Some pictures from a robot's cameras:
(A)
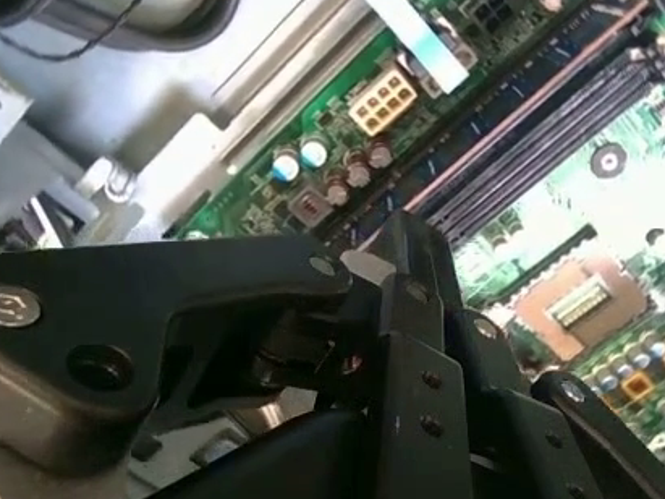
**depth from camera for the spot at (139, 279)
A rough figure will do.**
9 cm

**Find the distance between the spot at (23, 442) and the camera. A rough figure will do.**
7 cm

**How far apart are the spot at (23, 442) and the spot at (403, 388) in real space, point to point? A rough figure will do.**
5 cm

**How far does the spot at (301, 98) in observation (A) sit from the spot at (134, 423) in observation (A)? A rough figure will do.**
15 cm

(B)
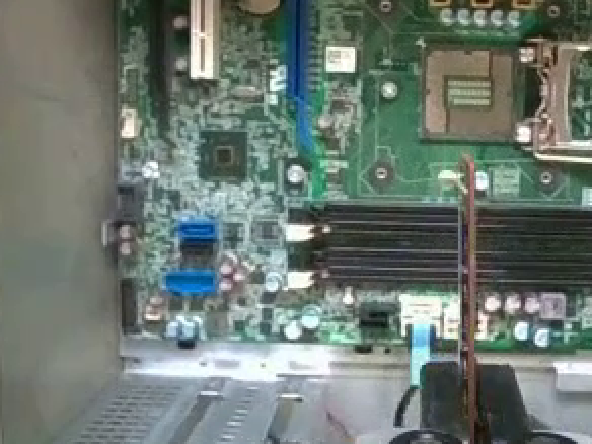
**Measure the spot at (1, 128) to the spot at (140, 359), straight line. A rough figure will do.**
16 cm

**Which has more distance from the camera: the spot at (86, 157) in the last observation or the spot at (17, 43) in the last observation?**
The spot at (86, 157) in the last observation

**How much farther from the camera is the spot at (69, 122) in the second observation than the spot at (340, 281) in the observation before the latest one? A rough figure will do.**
22 cm

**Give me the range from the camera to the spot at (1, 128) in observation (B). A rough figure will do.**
28 cm

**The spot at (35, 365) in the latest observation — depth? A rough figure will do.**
31 cm

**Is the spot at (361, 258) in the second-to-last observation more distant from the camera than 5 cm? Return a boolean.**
True

